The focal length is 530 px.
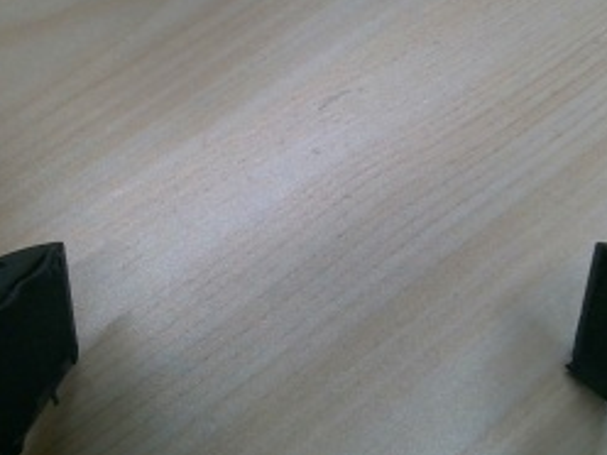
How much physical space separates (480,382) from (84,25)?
0.427 ft

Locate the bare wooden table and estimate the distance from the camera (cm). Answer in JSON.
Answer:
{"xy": [346, 128], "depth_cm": 12.4}

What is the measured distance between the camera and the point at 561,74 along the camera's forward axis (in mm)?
132

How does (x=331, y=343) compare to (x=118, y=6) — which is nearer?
(x=331, y=343)

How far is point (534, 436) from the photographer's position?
9.3 cm

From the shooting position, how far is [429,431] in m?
0.094

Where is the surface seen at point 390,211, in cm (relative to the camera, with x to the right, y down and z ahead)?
(1.8, -0.3, 11.4)

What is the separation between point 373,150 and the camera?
0.399ft

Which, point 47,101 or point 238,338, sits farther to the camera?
point 47,101

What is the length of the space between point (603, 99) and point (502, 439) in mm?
84

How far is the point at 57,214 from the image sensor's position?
0.372ft

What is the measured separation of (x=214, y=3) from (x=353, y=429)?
114 mm

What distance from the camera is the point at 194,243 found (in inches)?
4.36

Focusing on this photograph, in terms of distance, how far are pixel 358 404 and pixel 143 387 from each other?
1.57 inches

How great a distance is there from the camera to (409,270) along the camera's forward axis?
10.8 centimetres

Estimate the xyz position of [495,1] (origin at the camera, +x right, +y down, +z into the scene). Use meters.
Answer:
(0.051, -0.060, 0.144)

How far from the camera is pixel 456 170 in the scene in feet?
0.391
